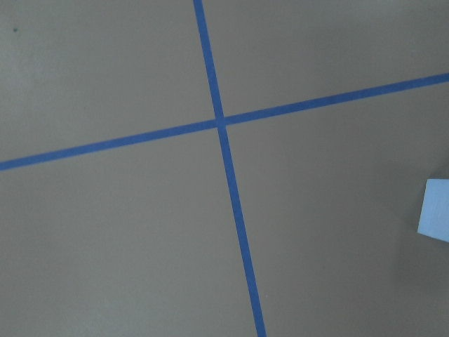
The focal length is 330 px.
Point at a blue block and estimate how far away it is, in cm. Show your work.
Position in the image: (433, 221)
Opposite edges: (433, 179), (433, 237)
Span in pixels = 237 − 179 = 58 px
Real span ≈ 6.4 cm
Depth = focal length × real span / span in pixels = 330 × 6.4 / 58 = 36.4 cm
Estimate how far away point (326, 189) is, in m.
0.373
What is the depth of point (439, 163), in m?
0.369
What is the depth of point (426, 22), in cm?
37.0
